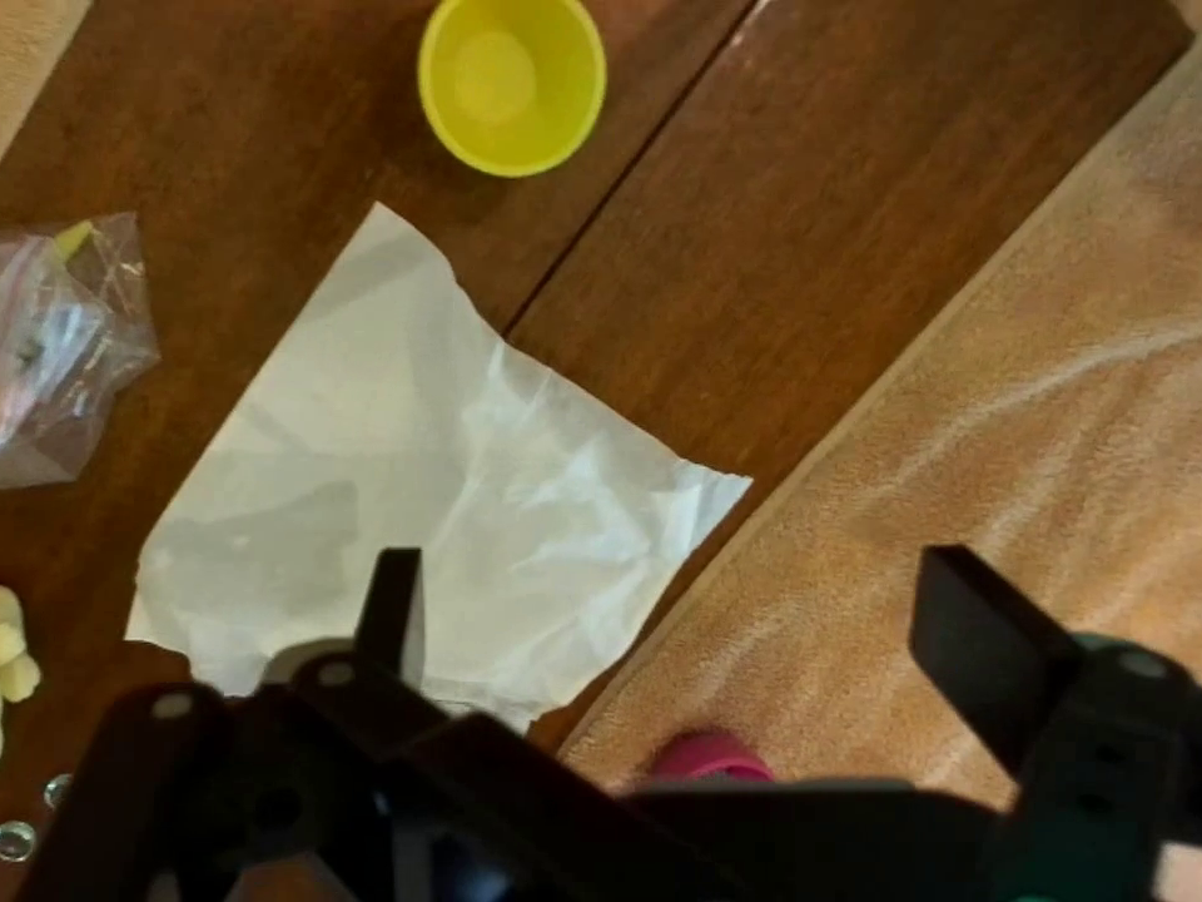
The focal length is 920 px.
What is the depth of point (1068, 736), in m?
0.094
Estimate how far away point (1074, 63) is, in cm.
35.2
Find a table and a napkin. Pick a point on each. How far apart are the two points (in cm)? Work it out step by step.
Table: pixel (794, 290), depth: about 37.1 cm
Napkin: pixel (432, 465), depth: about 37.1 cm
Difference in the image plane: about 16.2 cm
Depth difference = 37.1 - 37.1 = 0.0 cm
Total distance = sqrt(difference in the image plane^2 + depth difference^2) = sqrt(16.2^2 + 0.0^2) = 16.2 cm
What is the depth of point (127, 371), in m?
0.330
